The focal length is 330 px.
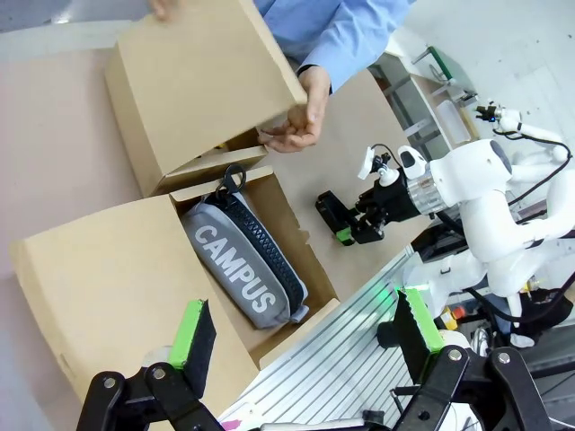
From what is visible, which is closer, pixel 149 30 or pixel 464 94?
pixel 149 30

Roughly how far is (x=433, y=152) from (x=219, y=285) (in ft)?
9.51

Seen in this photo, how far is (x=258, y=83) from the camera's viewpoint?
1.067 ft

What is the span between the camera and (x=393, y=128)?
1036 millimetres

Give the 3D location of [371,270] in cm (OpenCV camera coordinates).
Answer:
(18.8, 11.3, 70.9)

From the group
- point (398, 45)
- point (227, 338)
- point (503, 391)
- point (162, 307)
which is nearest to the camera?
point (503, 391)

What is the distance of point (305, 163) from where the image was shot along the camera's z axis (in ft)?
2.25

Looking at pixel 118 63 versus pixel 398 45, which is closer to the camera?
pixel 118 63

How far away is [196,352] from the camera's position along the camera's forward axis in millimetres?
108

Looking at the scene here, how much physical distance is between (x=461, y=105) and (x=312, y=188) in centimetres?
205.0

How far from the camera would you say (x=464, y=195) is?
493mm

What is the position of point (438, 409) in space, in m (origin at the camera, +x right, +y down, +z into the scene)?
(0.041, 0.051, 0.071)

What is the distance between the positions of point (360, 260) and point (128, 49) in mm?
597

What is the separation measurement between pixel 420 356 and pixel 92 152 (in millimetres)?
466

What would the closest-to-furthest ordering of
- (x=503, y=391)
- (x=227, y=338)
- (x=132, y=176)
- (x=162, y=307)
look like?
(x=503, y=391) → (x=162, y=307) → (x=227, y=338) → (x=132, y=176)

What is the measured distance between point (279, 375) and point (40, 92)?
2.253 feet

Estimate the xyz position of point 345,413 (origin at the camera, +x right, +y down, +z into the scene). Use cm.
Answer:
(14.4, 47.9, 70.1)

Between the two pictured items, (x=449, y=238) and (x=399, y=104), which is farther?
(x=399, y=104)

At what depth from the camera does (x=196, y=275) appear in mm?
358

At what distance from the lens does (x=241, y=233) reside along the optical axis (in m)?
0.41

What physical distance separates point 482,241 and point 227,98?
1.547ft

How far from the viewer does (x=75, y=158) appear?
1.257ft

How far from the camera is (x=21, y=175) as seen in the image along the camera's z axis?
1.064 ft
